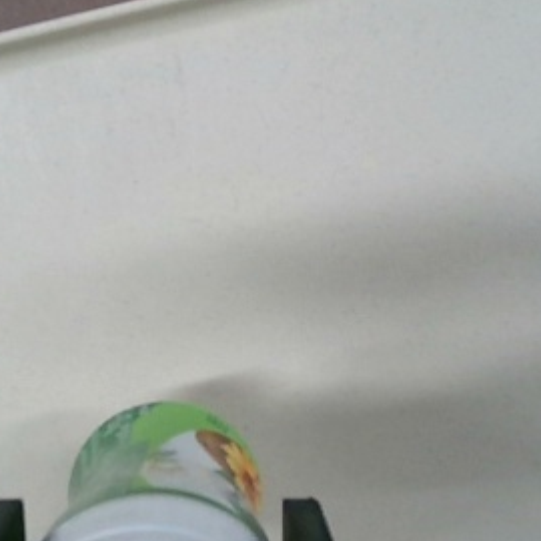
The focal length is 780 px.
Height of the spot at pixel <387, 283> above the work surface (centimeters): 0.0
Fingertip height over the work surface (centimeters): 10.1
